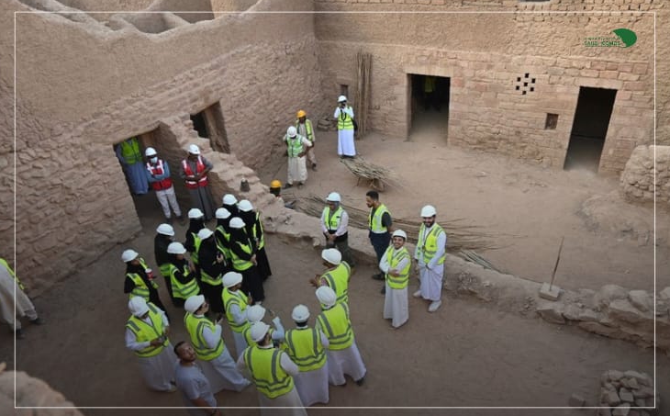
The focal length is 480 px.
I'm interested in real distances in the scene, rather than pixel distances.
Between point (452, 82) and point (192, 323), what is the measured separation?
9.12 meters

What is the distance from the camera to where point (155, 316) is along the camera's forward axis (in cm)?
549

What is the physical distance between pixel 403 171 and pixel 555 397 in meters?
7.09

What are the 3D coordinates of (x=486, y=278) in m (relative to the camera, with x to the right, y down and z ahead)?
(2.19, 1.02, 6.92)

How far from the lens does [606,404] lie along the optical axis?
521 cm

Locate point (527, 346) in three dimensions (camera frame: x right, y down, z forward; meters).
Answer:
(2.48, 1.79, 6.20)

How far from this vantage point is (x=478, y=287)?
6.87 metres

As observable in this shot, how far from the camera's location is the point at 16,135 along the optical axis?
275 inches

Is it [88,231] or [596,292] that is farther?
[88,231]

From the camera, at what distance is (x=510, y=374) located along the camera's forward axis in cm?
587

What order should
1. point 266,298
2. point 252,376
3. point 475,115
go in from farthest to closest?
point 475,115 > point 266,298 > point 252,376

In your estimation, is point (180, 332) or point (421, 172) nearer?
point (180, 332)

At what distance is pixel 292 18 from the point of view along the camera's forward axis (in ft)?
40.3

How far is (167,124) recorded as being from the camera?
903 cm

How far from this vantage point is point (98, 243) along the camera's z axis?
8272 mm

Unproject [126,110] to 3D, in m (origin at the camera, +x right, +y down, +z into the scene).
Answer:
(-3.61, -1.68, 8.35)

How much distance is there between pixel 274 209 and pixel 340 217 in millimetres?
2079

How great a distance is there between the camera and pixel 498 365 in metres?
5.99

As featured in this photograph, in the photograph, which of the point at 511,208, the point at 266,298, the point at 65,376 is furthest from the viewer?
the point at 511,208

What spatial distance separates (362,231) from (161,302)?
11.3 feet

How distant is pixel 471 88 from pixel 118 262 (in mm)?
8778

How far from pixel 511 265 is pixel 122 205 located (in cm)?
688

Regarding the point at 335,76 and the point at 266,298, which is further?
the point at 335,76
